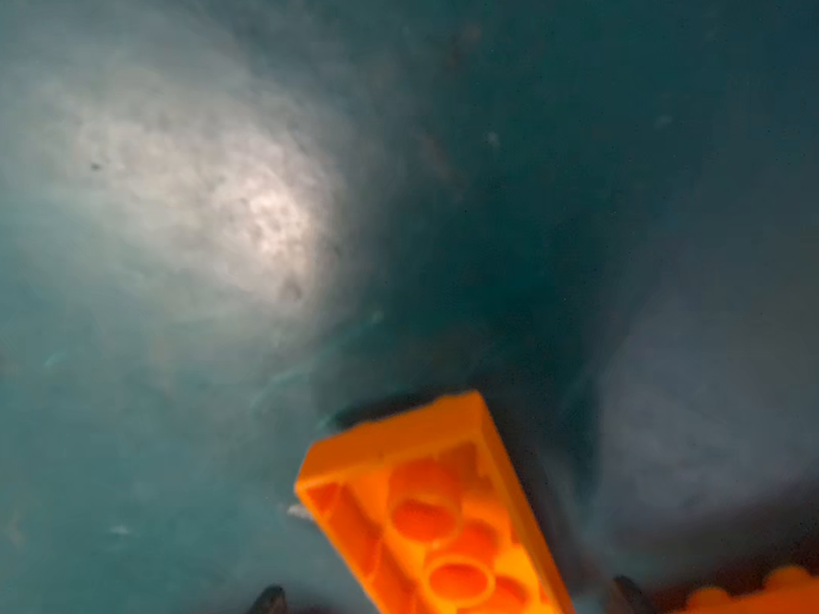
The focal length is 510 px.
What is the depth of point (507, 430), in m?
0.09
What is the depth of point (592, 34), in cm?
6.5
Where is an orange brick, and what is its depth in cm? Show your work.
Location: (410, 492)
Endpoints: (369, 596), (536, 524)
Apparent size = sqrt((536 - 369)**2 + (596 - 524)**2) = 182 px
Actual size ~ 3.3 cm
Depth = focal length * actual size / apparent size = 510 * 3.3 / 182 = 9.2 cm
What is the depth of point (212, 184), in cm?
7.6
